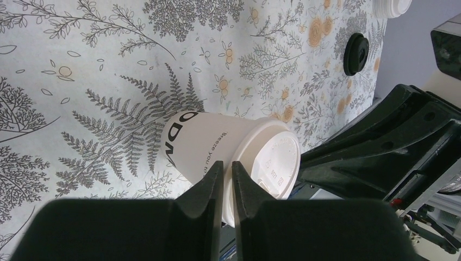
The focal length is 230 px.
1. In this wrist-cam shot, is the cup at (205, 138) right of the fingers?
no
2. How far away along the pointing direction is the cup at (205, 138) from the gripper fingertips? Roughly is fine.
3 centimetres
